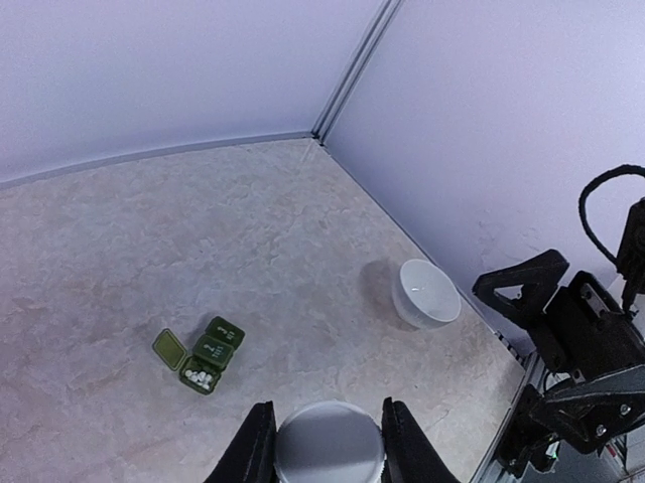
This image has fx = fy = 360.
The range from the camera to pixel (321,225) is 62.0 cm.
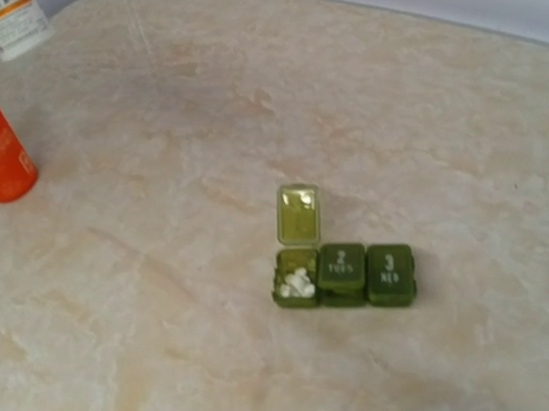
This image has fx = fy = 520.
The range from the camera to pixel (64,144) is 50.1 cm.
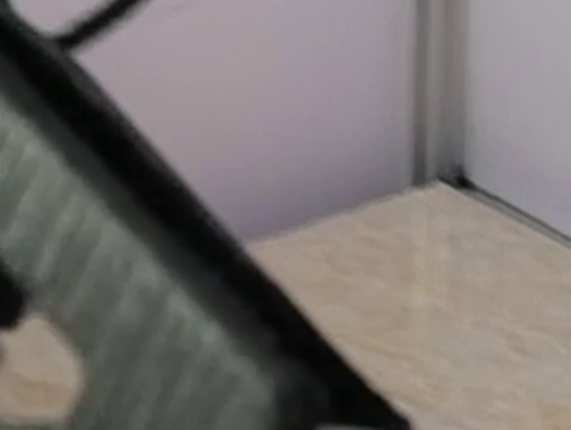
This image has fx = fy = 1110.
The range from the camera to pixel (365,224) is 87.0 cm.
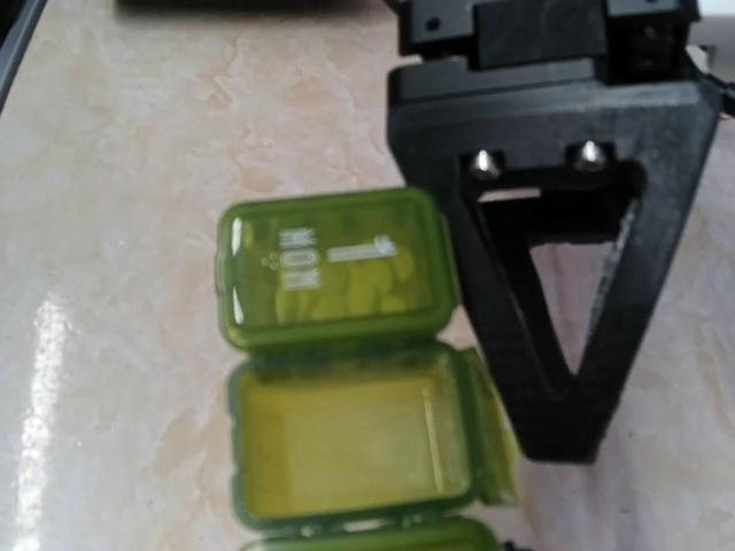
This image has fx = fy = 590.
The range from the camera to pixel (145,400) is 22.2 cm.
